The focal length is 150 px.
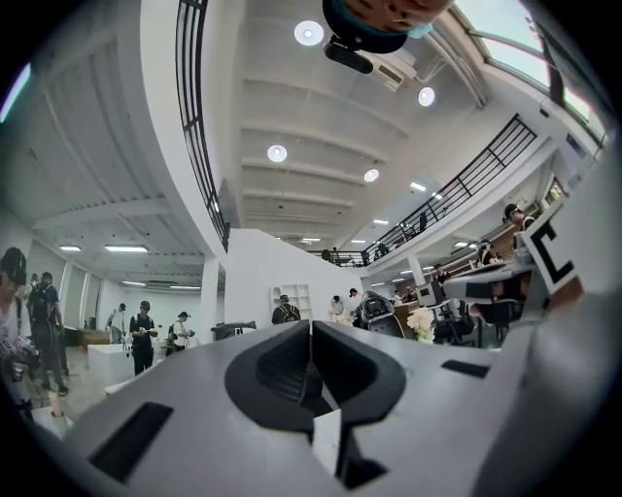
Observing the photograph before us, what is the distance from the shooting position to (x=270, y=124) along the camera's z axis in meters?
3.873

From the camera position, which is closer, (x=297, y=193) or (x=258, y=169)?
(x=258, y=169)

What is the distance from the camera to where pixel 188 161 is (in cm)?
131.5

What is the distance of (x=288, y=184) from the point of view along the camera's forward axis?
6437 millimetres

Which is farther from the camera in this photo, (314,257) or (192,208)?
(314,257)

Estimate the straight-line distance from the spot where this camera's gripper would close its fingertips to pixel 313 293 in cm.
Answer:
417.2

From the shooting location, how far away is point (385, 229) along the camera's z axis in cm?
953.2

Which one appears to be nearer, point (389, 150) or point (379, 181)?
point (389, 150)

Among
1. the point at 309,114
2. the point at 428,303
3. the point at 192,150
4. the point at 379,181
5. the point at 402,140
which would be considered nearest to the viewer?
the point at 192,150

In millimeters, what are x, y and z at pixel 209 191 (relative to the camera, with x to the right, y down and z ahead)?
(-2109, -1172, 2605)

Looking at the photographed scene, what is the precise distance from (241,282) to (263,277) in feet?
2.041

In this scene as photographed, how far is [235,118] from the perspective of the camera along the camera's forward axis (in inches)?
119.79

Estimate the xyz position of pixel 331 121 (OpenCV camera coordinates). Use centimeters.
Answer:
(71.8, -425.2, 402.6)

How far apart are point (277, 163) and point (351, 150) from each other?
3.035m

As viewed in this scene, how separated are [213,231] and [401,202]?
8547 millimetres

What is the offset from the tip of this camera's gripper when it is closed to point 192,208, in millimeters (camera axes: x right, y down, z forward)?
(-1595, -588, 1529)

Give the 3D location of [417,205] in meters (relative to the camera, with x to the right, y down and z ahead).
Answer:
(6.359, -2.531, 7.446)

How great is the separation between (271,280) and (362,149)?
5.716 meters

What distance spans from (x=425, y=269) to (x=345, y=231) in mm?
5763

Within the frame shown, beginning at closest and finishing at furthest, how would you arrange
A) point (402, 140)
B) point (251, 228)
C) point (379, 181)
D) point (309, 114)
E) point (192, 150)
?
1. point (192, 150)
2. point (309, 114)
3. point (402, 140)
4. point (379, 181)
5. point (251, 228)

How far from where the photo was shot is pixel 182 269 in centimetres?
386.2

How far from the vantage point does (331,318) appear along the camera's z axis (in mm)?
3938

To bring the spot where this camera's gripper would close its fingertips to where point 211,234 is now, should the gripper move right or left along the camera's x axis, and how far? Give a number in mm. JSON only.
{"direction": "left", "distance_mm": 1901}

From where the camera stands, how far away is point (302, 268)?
4.342 meters

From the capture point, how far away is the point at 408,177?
5.089 metres

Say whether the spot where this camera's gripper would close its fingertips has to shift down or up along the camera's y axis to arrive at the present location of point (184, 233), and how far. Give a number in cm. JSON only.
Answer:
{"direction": "up", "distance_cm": 32.6}

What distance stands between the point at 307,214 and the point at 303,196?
1447mm
